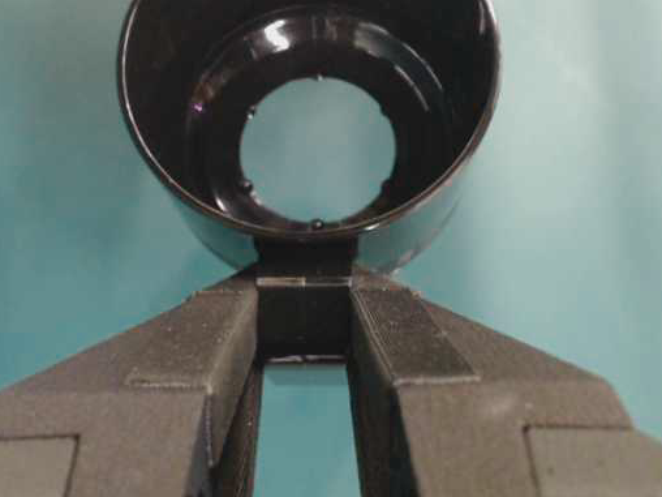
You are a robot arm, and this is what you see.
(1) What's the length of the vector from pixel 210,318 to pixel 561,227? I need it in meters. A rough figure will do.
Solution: 0.15 m
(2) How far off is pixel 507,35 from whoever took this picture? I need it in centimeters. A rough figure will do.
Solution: 26 cm
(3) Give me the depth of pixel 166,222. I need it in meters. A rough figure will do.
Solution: 0.24 m
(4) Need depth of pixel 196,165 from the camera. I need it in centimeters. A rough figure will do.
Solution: 18 cm
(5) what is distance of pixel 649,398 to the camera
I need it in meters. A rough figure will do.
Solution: 0.22 m
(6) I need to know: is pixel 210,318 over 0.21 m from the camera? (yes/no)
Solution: no
